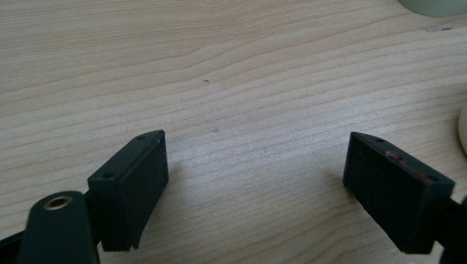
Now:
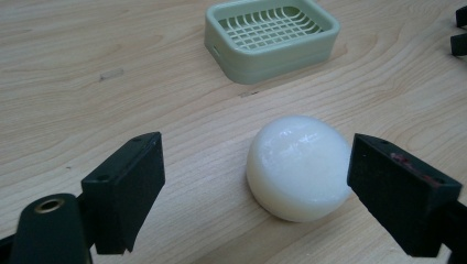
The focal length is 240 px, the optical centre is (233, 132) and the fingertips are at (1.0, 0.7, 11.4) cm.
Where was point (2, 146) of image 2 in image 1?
[133, 46]
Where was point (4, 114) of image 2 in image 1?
[135, 13]
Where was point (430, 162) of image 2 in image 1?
out of view
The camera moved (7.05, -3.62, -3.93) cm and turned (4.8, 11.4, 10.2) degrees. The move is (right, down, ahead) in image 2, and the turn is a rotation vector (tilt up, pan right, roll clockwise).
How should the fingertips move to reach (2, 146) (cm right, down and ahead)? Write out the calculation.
Same point in image 1: (133, 46)
Lens distortion: small
Corrected for the turn = (133, 46) rotated by (-4.8, -11.4, -10.2) degrees = (61, 84)
Disparity in y = 84 − 146 = -62 px
Pixels from centre = 84 − 132 = -48 px
Depth = (focal length × move down − pixels from centre × move ahead) / disparity = (240 × (-3.62) − (-48) × (-3.93)) / (-62) = (-868.8 − 188.64) / (-62) = -1057.44 / (-62) = 17.1 cm
Right of the camera = (x − centre x) × depth / focal length = (2 − 233) × 17.1 / 240 = -16.5 cm
Down from the camera = (y − centre y) × depth / focal length = (146 − 132) × 17.1 / 240 = 1.0 cm
From the fingertips = (right, down, depth) − fingertips = (-16.5, 1.0, 17.1) − (1.0, 0.7, 11.4) = (-17.5, 0.3, 5.7) cm
If I closed now, would that point be between the fingertips? no
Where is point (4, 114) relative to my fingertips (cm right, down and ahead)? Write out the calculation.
Same point in image 1: (135, 13)
Lens distortion: small
Corrected for the turn = (135, 13) rotated by (-4.8, -11.4, -10.2) degrees = (58, 50)
Disparity in y = 50 − 114 = -64 px
Pixels from centre = 50 − 132 = -82 px
Depth = (focal length × move down − pixels from centre × move ahead) / disparity = (240 × (-3.62) − (-82) × (-3.93)) / (-64) = (-868.8 − 322.26) / (-64) = -1191.06 / (-64) = 18.6 cm
Right of the camera ≈ -17.9 cm
Down from the camera ≈ -1.4 cm
From the fingertips = (right, down, depth) − fingertips = (-17.9, -1.4, 18.6) − (1.0, 0.7, 11.4) = (-18.9, -2.1, 7.2) cm
If I closed now, would that point be between the fingertips? no
